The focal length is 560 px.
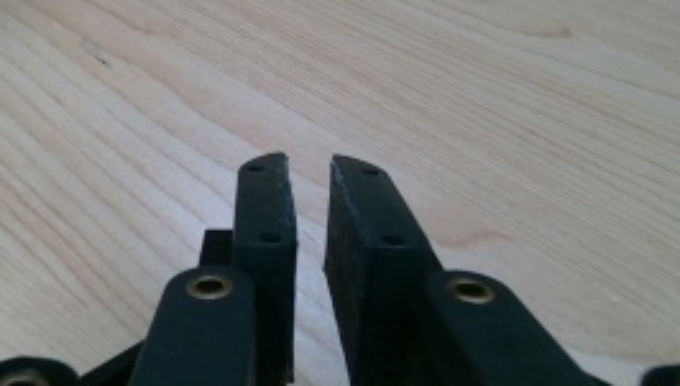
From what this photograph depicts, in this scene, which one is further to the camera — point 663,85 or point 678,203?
point 663,85

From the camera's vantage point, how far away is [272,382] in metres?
0.080

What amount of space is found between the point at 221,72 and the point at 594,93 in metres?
0.124

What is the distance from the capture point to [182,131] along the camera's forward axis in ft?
0.547

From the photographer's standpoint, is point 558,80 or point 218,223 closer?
point 218,223

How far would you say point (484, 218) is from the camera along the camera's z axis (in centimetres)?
16.1

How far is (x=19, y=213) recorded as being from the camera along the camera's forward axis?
0.144m

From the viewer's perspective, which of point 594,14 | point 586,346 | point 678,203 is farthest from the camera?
point 594,14

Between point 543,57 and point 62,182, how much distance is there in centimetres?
16.5

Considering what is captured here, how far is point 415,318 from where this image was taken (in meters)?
0.074

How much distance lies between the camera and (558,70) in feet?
0.658

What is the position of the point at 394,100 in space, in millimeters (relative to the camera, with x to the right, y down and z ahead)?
(17, -30, 184)

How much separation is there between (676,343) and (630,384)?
0.058 ft

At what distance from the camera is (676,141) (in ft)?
0.612

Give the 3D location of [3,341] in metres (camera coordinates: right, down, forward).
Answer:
(-0.081, 0.036, 0.124)

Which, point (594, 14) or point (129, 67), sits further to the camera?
point (594, 14)

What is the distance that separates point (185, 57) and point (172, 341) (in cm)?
14.5

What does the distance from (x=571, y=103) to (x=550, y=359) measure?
0.148 m

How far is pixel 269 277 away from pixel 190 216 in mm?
81

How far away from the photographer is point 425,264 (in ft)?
0.246

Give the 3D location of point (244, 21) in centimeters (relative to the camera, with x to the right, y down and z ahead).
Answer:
(-3.5, -6.3, 19.9)

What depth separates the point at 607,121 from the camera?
0.619 ft

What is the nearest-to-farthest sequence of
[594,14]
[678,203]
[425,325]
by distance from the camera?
[425,325], [678,203], [594,14]
